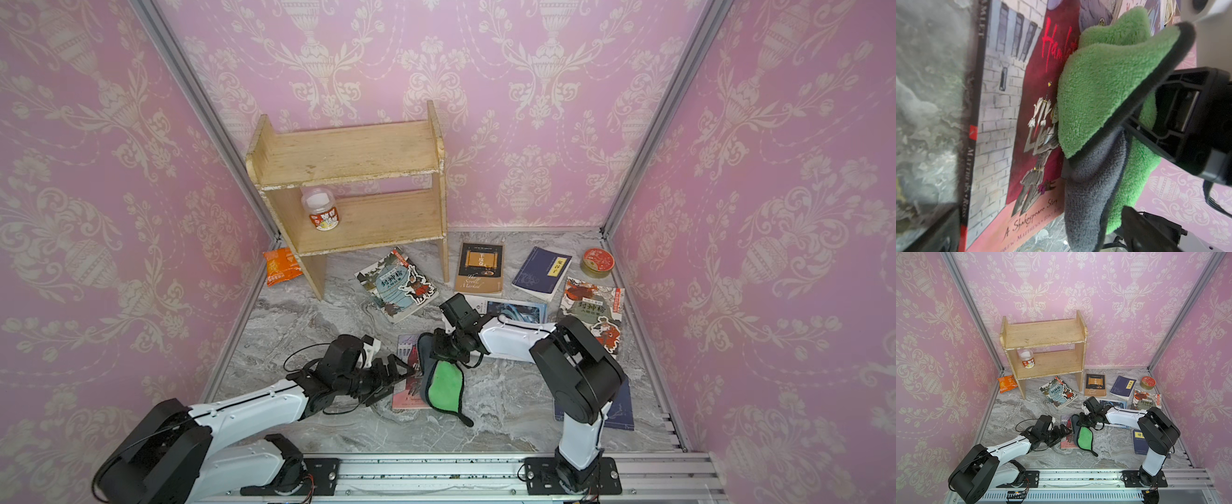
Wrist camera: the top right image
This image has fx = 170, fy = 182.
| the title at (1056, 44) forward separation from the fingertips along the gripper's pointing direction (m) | 0.07 |
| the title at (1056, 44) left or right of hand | right |
